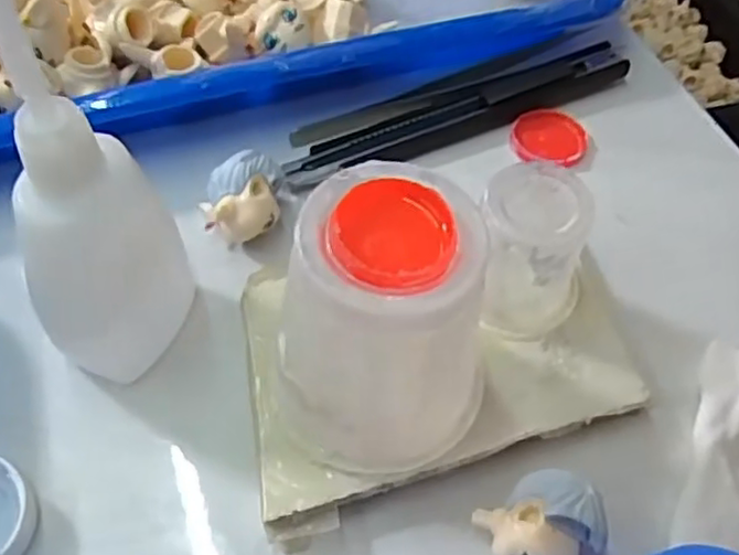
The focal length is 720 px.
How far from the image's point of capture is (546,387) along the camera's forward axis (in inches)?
7.81

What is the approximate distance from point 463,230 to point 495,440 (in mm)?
65

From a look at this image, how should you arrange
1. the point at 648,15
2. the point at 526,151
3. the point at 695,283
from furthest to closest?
the point at 648,15
the point at 526,151
the point at 695,283

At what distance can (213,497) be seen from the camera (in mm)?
184

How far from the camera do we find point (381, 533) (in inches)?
7.15

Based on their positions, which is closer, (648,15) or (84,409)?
(84,409)

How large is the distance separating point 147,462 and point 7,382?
0.163 ft

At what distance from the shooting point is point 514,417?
0.191 m

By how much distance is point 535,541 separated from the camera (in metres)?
0.164

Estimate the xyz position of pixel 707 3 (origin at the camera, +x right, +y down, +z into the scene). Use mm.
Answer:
(303, -245, 692)

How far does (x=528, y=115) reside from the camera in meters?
0.269

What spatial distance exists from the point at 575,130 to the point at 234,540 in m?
0.183

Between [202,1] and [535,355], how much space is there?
0.176 metres

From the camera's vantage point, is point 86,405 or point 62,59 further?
point 62,59

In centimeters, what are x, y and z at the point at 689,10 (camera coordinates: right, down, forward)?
(28.7, -23.9, 69.0)

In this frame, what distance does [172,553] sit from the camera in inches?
6.85

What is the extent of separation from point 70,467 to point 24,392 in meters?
0.027

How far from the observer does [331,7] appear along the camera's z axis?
261mm

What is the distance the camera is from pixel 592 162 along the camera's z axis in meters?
0.259

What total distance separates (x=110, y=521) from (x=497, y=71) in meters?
0.206

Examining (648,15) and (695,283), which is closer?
(695,283)

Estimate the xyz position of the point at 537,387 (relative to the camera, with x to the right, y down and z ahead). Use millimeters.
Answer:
(45, 30, 198)

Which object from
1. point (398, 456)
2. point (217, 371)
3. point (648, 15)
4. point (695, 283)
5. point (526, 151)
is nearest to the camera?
point (398, 456)
